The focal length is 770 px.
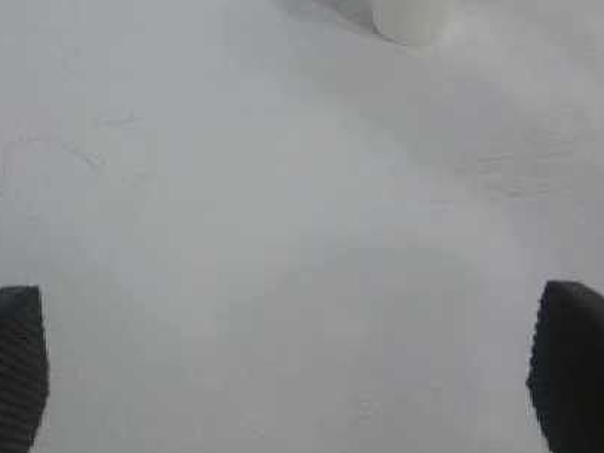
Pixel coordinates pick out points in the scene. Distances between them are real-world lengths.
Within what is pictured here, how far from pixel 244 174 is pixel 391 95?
0.107 meters

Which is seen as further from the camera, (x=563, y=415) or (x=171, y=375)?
(x=171, y=375)

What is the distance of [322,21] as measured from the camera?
0.510m

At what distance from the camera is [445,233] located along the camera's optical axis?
42.6 centimetres

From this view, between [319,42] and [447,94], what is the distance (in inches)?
3.62

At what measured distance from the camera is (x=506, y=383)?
384mm

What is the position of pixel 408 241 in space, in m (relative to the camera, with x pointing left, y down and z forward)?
(-0.059, 0.008, 0.424)

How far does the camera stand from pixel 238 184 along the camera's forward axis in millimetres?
443

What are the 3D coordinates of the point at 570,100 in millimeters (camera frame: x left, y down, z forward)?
(-167, -78, 473)

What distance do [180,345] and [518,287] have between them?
0.178m

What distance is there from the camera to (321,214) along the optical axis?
433mm

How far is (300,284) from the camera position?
0.411 meters

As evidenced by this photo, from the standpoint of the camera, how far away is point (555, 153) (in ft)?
1.483

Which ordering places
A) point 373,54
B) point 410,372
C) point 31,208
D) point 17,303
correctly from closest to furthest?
point 17,303, point 410,372, point 31,208, point 373,54

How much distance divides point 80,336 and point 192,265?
0.219 ft

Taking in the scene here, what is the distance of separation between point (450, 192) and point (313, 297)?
0.336 feet

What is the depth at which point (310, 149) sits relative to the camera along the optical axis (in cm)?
45.6

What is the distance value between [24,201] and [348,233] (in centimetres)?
18.5

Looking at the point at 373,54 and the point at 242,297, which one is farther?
the point at 373,54

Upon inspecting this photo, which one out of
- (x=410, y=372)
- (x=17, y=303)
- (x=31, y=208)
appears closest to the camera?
(x=17, y=303)

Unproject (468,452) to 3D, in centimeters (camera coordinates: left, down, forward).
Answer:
(-7.7, 10.4, 36.8)

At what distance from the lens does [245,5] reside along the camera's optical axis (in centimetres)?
51.9
